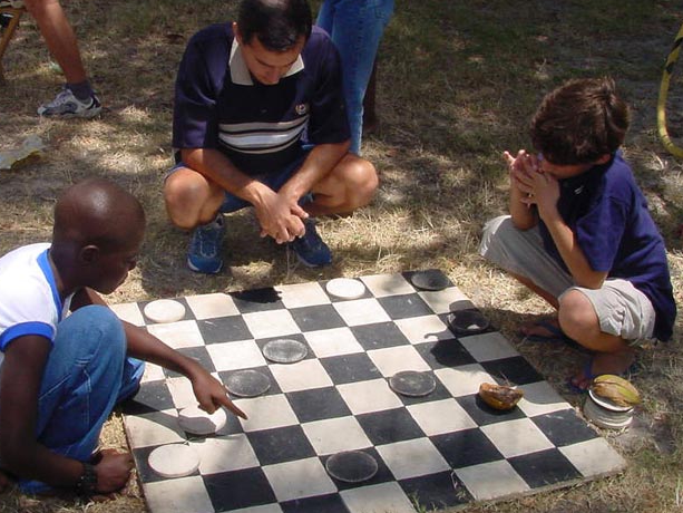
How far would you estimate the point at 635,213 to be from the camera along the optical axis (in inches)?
111

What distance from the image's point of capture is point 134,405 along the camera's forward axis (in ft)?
8.64

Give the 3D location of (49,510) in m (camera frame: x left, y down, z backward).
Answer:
(0.73, 0.63, -2.26)

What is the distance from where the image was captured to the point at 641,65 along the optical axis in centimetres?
590

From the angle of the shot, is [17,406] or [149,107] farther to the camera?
[149,107]

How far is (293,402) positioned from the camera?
2.72 m

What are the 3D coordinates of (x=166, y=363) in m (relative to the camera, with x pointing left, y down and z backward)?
(0.47, 0.28, -2.43)

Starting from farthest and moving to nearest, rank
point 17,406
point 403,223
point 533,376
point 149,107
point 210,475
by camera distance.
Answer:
point 149,107
point 403,223
point 533,376
point 210,475
point 17,406

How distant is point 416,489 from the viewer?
241 cm

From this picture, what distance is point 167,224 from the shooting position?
12.2 ft

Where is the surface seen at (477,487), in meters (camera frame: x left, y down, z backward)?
(-0.36, 0.61, -2.42)

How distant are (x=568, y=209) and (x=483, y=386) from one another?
60 centimetres

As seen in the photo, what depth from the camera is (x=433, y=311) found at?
324 cm

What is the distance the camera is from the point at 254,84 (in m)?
3.21

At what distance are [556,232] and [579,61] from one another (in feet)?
11.3

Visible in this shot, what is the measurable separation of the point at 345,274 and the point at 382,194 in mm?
738

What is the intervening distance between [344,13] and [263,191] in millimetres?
1094

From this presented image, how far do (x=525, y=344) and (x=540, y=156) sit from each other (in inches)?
26.0

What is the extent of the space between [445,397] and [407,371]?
6.1 inches

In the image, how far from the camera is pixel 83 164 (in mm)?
4158

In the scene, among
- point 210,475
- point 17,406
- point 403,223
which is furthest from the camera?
point 403,223

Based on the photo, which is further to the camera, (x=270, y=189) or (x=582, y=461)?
(x=270, y=189)

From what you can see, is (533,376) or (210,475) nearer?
(210,475)
